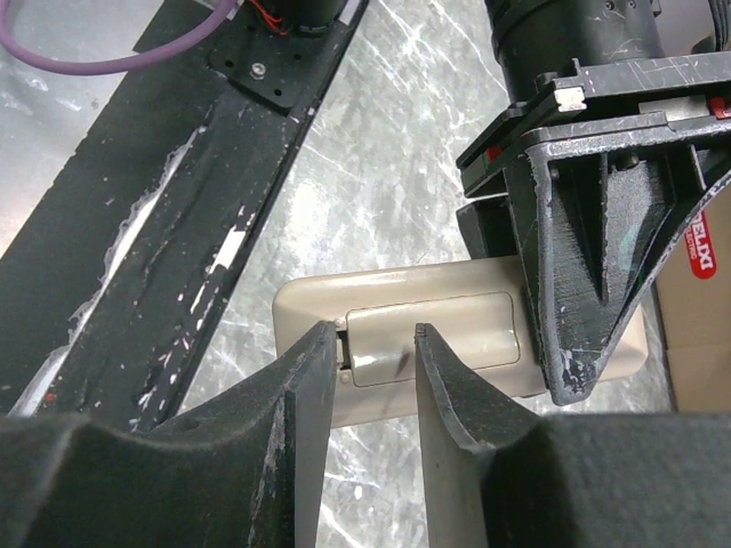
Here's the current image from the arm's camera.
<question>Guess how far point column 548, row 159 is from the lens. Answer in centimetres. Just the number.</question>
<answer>14.2</answer>
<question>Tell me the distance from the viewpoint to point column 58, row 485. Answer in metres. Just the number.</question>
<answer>0.033</answer>
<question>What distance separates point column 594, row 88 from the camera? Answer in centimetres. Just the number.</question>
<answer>14.5</answer>
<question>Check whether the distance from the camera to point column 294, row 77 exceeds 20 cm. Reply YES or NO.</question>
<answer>YES</answer>
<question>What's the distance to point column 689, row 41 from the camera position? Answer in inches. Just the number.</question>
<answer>23.5</answer>
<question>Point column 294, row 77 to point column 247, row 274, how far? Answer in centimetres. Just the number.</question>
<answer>16.5</answer>
